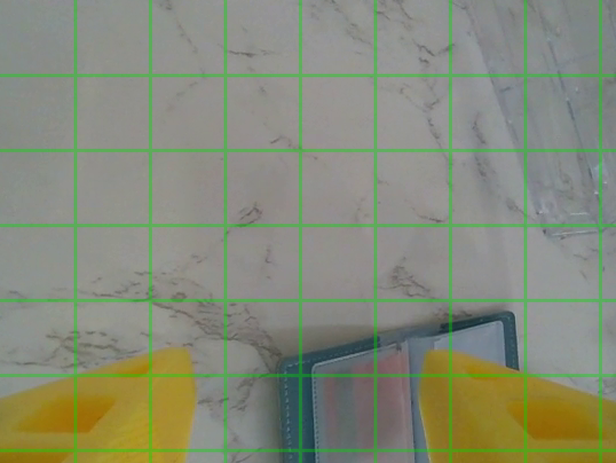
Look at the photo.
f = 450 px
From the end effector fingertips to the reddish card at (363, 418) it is 12.6 centimeters.
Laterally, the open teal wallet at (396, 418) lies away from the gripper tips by 4.3 centimeters right.
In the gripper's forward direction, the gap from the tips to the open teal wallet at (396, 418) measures 7.5 centimeters.
